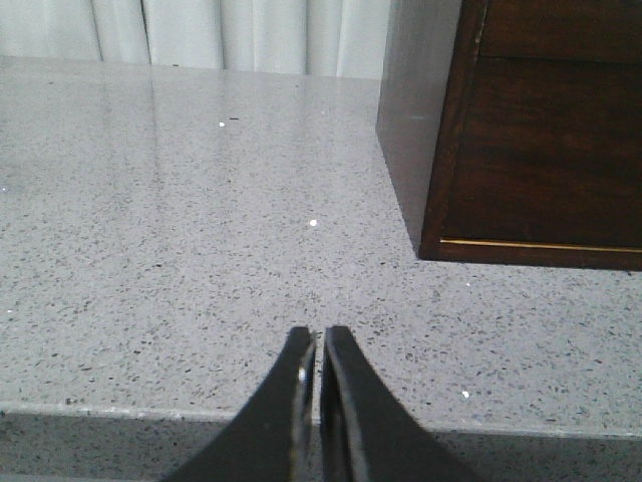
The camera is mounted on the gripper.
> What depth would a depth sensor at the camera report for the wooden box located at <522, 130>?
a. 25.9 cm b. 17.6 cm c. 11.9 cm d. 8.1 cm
a.
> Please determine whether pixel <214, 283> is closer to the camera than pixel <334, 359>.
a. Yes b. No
b.
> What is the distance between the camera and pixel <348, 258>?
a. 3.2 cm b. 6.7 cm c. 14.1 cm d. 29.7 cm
d.
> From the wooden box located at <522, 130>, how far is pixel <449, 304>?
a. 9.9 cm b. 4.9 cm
a.
